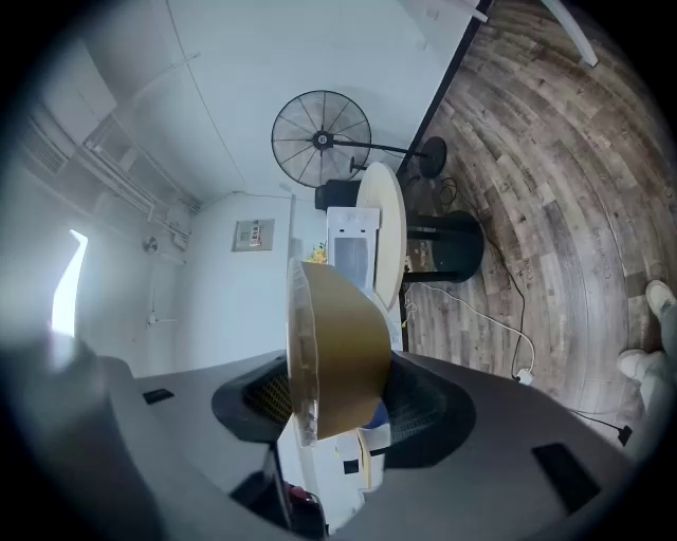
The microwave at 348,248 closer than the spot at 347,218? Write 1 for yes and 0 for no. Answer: 0
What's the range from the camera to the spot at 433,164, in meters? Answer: It's roughly 1.178 m from the lens.
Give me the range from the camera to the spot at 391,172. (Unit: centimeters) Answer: Roughly 60.8 cm.
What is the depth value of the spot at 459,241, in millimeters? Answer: Approximately 1028 mm.
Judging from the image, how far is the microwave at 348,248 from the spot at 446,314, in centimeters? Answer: Just about 105.9 cm.
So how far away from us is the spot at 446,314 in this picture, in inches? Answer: Depth: 47.3 in.
